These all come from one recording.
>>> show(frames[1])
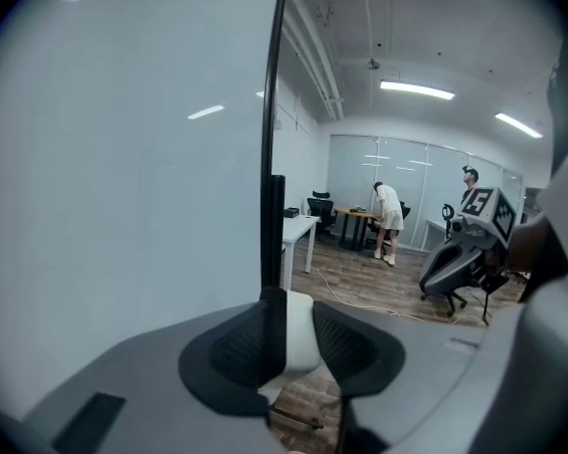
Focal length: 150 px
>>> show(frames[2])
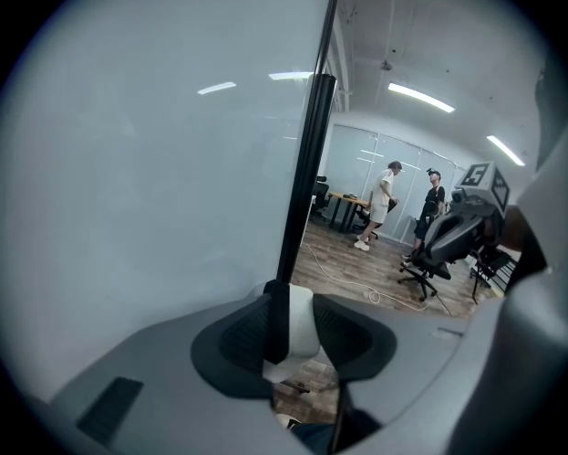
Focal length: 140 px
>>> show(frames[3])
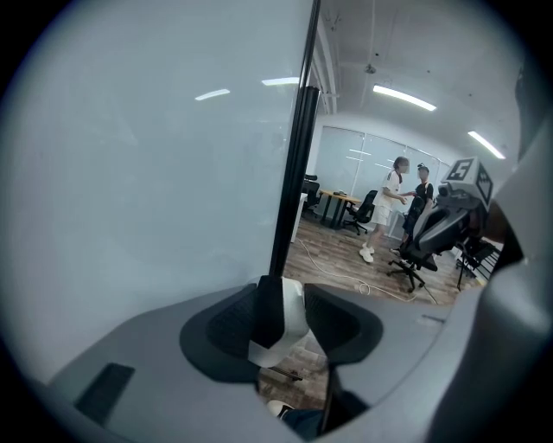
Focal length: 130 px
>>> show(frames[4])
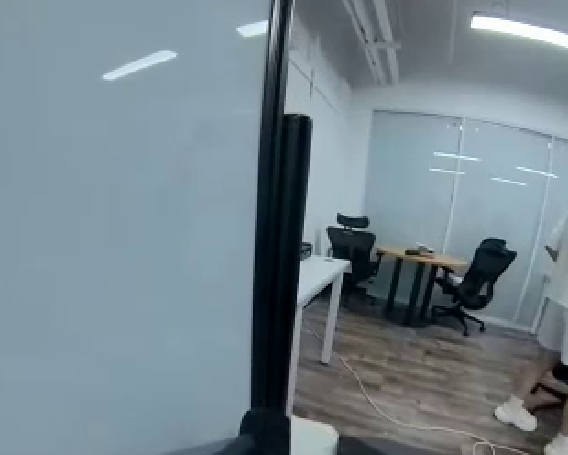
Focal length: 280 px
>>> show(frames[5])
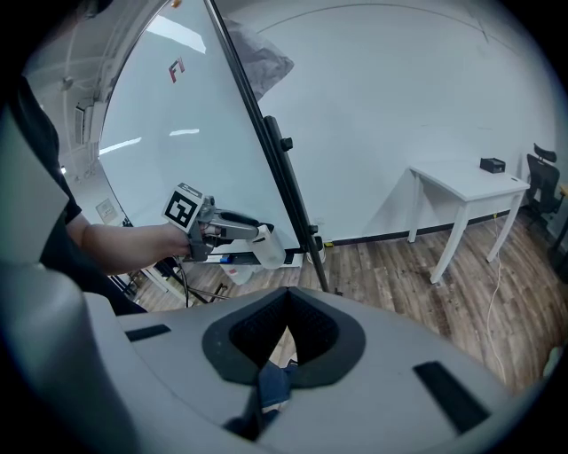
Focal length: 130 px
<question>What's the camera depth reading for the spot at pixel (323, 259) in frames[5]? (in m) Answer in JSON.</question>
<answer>{"estimate_m": 1.332}</answer>
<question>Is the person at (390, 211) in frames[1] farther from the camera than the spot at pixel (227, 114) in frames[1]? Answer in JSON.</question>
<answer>{"estimate": true}</answer>
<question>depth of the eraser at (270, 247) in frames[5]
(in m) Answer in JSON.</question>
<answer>{"estimate_m": 0.319}</answer>
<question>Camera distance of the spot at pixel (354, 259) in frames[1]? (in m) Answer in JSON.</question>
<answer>{"estimate_m": 2.497}</answer>
